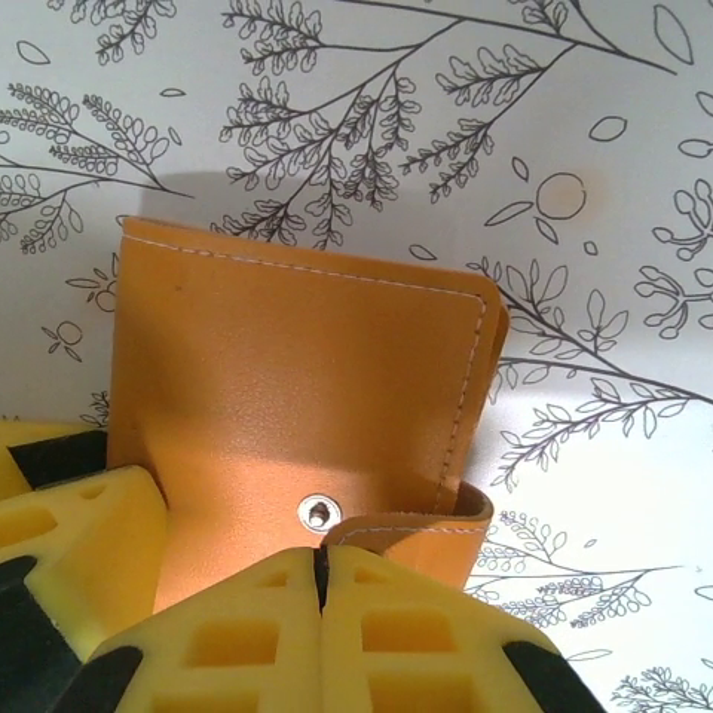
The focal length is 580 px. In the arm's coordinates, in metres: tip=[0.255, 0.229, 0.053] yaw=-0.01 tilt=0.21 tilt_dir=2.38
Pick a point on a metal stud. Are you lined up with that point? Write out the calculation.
Metal stud: pixel (317, 513)
Where the gripper would land: (337, 498)
Offset right in the image: about -0.005 m
Offset up in the image: about -0.003 m
Image right, in the arm's axes = (cos(yaw), sin(yaw)) = (cos(-0.01), sin(-0.01)) = (1.000, -0.010)
Image up, in the arm's axes = (-sin(yaw), cos(yaw)) = (0.010, 1.000)
Move = offset right * image right + offset up * image up = -0.005 * (1.000, -0.010) + (-0.003) * (0.010, 1.000) = (-0.005, -0.003) m
Goal = tip + move = (0.255, 0.229) + (-0.005, -0.003) = (0.250, 0.226) m
Distance to move = sqrt((-0.005)^2 + (-0.003)^2) = 0.006 m
Lined up (within 0.02 m)? 0.006 < 0.02, so yes
